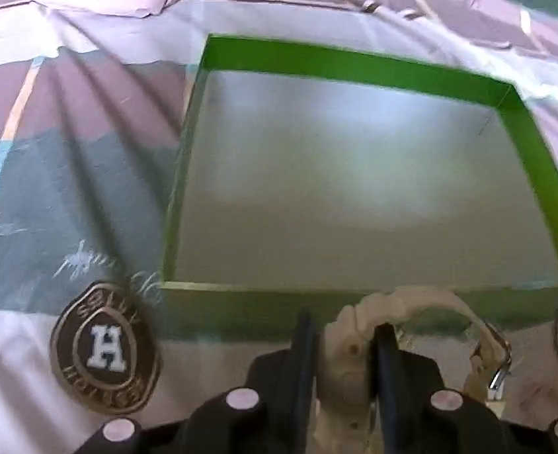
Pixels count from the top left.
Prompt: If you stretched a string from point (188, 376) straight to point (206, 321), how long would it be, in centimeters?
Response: Roughly 3.7 cm in a straight line.

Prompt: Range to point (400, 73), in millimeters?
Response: 315 mm.

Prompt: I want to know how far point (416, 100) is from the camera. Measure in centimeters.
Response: About 34.0 cm.

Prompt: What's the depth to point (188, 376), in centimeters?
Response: That's 22.9 cm.

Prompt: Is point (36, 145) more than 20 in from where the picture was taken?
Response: No.

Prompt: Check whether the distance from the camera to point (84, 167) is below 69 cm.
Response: Yes.

